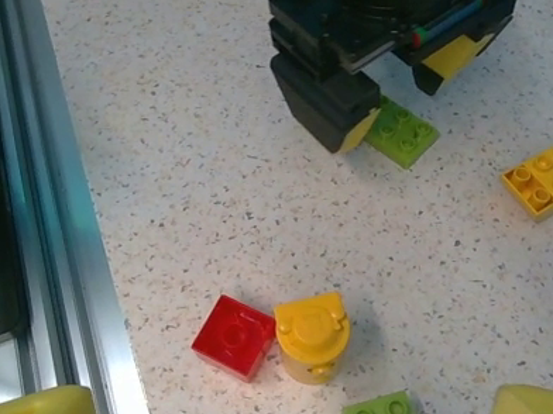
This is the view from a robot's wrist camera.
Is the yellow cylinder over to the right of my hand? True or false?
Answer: True
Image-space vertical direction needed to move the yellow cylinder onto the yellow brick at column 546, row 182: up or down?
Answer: Up
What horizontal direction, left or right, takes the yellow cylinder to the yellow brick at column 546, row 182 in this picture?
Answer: Right
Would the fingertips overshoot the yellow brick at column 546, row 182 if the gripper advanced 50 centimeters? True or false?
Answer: True
